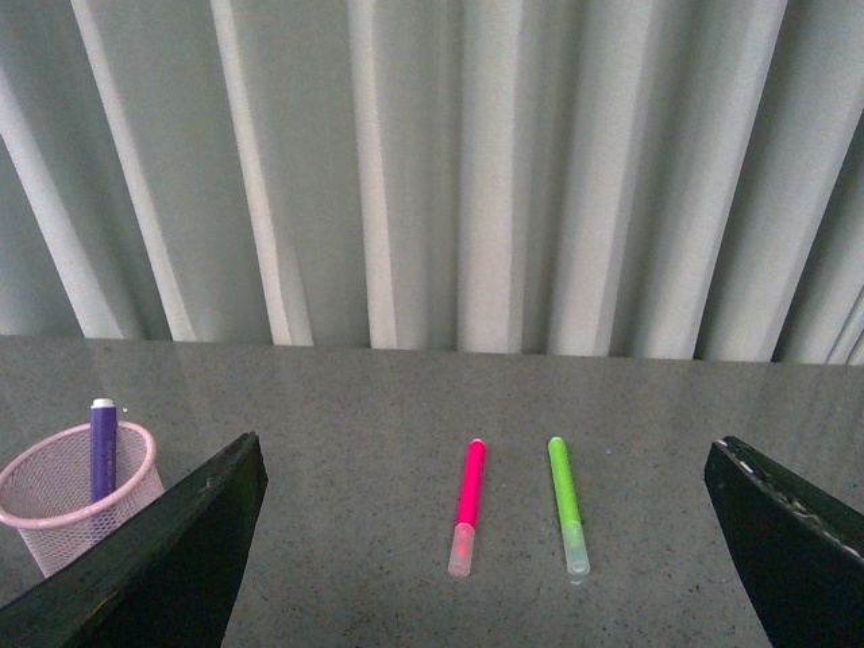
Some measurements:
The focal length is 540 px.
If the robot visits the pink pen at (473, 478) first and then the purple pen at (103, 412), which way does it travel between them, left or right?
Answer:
Left
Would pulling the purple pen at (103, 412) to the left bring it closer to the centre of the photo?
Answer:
No
